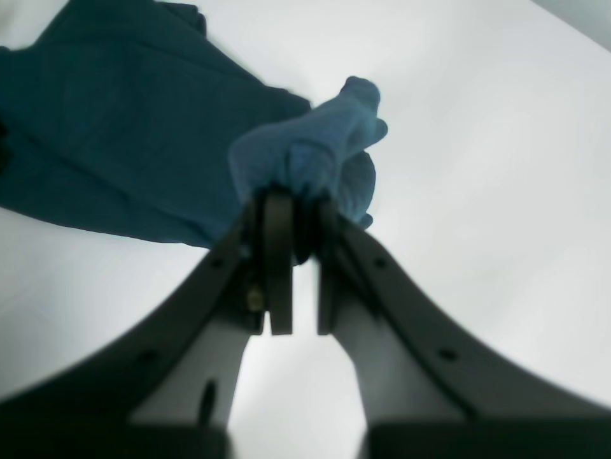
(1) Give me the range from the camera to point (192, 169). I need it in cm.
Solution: Roughly 32.6 cm
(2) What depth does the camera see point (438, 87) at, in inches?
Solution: Roughly 15.8 in
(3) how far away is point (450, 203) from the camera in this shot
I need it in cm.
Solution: Roughly 36.9 cm
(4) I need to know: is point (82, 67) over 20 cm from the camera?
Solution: Yep
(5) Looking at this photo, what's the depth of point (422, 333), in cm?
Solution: Roughly 6.2 cm
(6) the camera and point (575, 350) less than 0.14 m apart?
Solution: Nope
